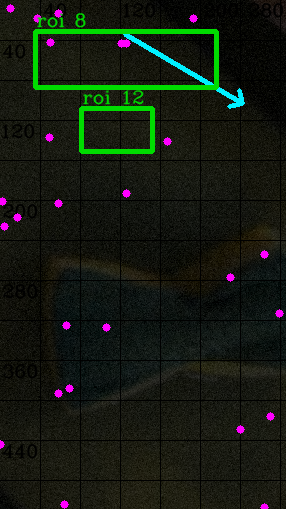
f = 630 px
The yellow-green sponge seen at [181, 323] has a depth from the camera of 21.2 cm.
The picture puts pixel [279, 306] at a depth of 21.7 cm.
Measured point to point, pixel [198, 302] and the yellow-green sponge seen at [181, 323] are 0.9 cm apart.
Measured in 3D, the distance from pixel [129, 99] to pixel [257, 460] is 14.5 cm.
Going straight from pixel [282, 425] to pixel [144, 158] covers 11.4 cm.
